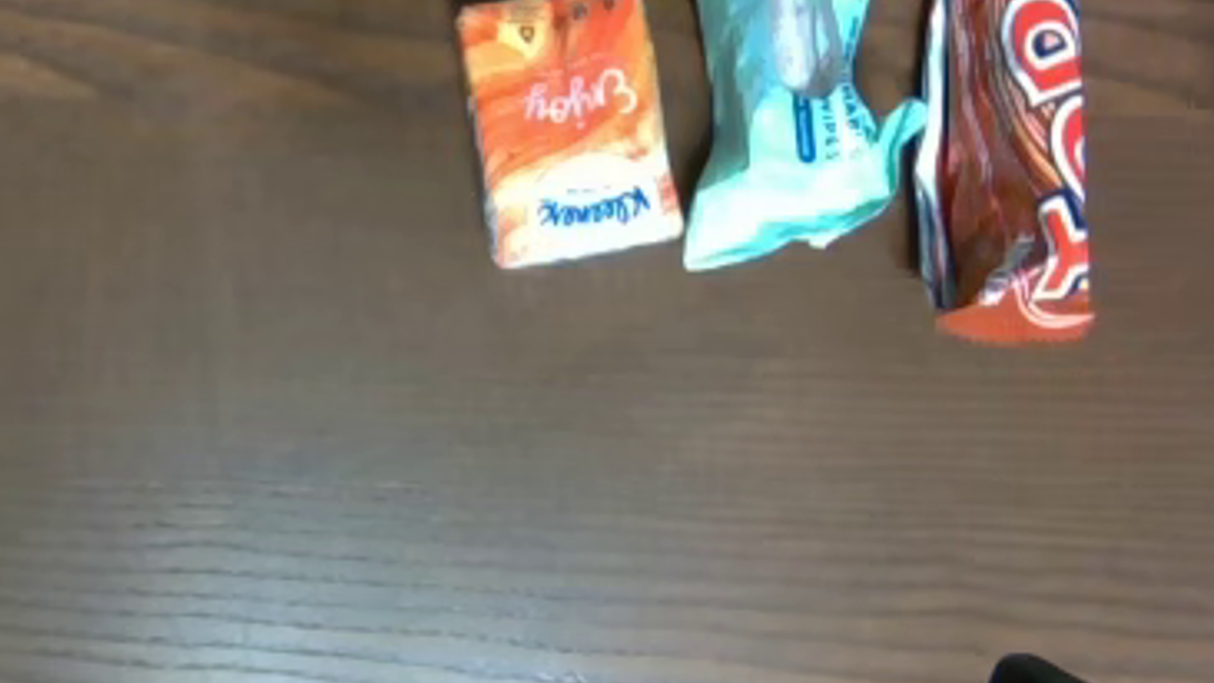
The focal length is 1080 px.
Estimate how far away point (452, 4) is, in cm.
32.2
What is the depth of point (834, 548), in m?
0.332
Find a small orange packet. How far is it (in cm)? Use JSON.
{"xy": [552, 41], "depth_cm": 29.5}
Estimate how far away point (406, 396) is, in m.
0.325
